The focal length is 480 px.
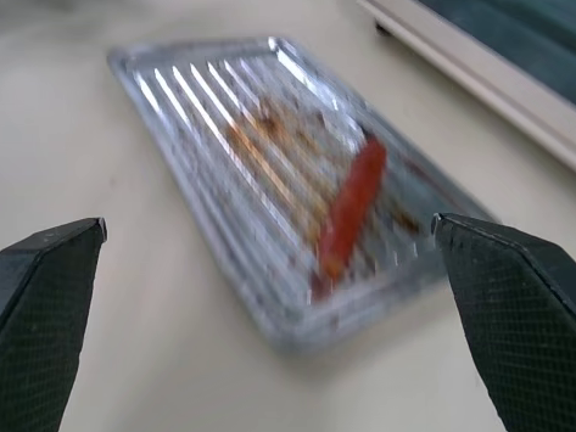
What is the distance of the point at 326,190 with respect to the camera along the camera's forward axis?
249 millimetres

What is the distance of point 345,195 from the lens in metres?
0.24

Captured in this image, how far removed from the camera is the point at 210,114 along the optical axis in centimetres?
28.0

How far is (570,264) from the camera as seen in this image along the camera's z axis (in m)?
0.07

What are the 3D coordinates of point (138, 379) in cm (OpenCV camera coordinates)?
(-5.8, 6.3, 18.4)

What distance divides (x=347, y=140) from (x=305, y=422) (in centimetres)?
15.7

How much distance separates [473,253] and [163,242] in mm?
163

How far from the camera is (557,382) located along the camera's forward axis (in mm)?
69

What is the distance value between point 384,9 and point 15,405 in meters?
0.36

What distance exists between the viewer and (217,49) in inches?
12.90

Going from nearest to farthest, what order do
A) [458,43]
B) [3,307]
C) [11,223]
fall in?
[3,307]
[11,223]
[458,43]

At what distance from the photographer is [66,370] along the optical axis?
0.261 ft

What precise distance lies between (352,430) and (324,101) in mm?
196

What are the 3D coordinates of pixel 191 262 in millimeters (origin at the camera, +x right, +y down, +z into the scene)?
(-45, 21, 221)

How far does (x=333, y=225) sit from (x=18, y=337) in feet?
0.57

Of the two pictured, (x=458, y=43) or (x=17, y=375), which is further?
(x=458, y=43)

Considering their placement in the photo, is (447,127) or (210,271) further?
(447,127)

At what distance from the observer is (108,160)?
0.25 m

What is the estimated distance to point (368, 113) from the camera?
0.30m

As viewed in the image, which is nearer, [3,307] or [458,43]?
[3,307]

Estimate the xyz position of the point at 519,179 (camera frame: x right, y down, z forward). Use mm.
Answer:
(137, -22, 294)

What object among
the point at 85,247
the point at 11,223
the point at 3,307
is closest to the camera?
the point at 3,307

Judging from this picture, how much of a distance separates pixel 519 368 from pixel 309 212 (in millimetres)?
163
